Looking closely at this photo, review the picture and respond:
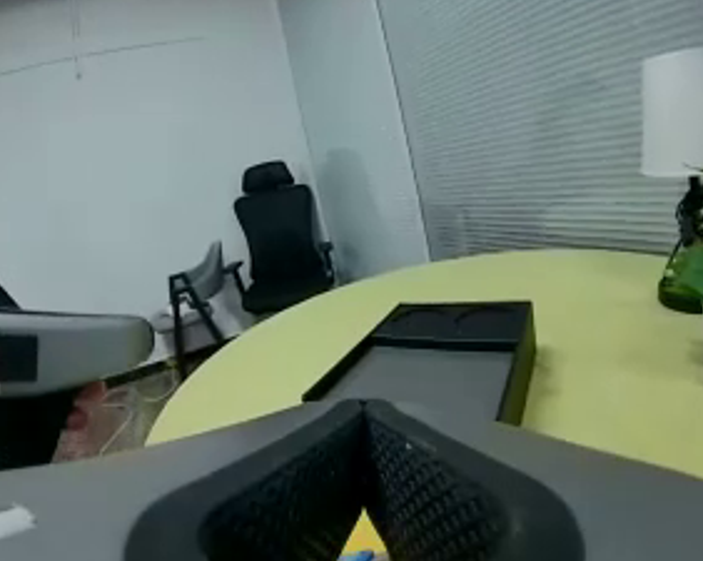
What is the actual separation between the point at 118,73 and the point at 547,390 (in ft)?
9.068

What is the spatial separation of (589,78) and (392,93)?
834mm

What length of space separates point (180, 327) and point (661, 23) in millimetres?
2295

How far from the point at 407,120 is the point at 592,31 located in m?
0.791

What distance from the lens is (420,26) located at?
3.585 feet

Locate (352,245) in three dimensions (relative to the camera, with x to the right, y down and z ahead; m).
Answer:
(0.007, -0.201, 2.187)

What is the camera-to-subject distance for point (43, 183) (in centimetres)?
195.7

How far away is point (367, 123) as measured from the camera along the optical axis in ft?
5.284

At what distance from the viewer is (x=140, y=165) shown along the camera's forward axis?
2179mm

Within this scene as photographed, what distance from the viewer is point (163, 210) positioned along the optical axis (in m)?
2.296

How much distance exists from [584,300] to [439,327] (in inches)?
12.46

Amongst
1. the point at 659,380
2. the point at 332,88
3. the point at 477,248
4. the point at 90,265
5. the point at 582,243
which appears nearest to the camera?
the point at 659,380

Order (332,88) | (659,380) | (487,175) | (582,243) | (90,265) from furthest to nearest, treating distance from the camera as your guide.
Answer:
(90,265)
(332,88)
(487,175)
(582,243)
(659,380)

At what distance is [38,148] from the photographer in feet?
6.219

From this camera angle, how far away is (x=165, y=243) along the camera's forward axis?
92.18 inches

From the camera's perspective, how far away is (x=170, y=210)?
2.312 meters

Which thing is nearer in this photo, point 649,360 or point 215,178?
point 649,360

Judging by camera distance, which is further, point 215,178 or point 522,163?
point 215,178

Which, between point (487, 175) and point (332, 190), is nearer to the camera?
point (487, 175)

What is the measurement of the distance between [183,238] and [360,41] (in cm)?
168.9

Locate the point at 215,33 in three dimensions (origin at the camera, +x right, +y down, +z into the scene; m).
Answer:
(-0.967, -1.666, 2.159)

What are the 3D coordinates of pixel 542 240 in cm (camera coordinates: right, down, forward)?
(54.5, -10.1, 99.7)

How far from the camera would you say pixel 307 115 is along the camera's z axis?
2.178m
